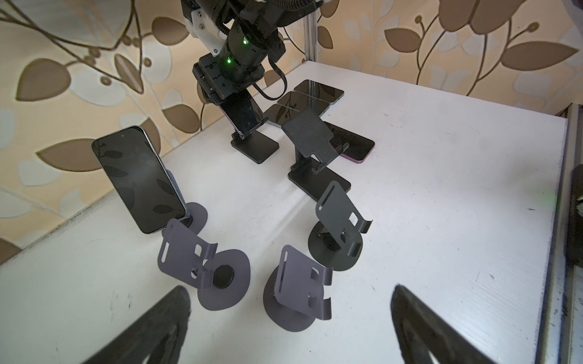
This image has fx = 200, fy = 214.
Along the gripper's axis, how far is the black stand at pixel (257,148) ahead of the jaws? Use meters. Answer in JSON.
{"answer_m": 0.408}

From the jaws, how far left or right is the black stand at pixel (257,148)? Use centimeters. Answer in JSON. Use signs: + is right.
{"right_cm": -7.4}

